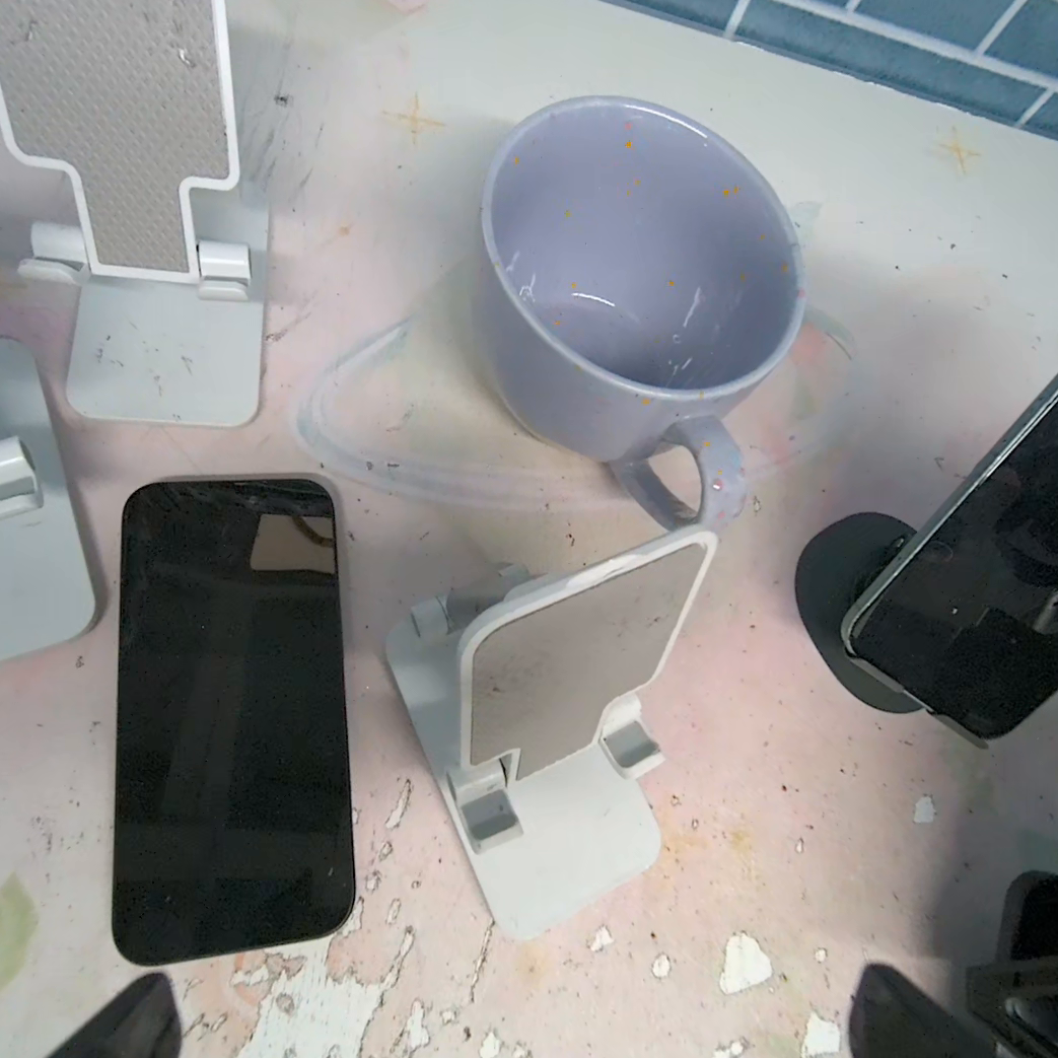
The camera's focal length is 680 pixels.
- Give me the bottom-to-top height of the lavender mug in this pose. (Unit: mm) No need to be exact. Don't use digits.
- Seventy-nine millimetres.
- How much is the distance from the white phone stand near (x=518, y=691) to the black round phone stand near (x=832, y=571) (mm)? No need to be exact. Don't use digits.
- One hundred ninety-eight millimetres.
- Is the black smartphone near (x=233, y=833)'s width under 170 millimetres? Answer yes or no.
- Yes.
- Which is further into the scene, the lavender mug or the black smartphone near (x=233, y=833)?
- The lavender mug.
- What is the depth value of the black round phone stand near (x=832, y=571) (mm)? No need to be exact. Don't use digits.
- Three hundred millimetres.
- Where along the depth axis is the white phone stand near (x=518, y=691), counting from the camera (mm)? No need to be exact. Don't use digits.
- One hundred sixty-four millimetres.
